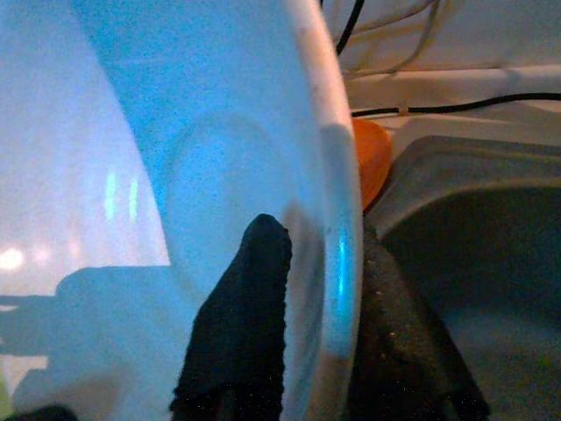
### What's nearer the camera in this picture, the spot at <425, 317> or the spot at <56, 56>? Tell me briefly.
Should be the spot at <425, 317>.

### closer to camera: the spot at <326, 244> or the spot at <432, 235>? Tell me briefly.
the spot at <326, 244>

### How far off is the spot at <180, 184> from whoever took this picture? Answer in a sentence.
The depth is 14.2 cm.

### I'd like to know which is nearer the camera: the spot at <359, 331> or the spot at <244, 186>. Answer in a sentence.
That's the spot at <359, 331>.

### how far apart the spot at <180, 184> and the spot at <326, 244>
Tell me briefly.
Just about 9.5 cm.

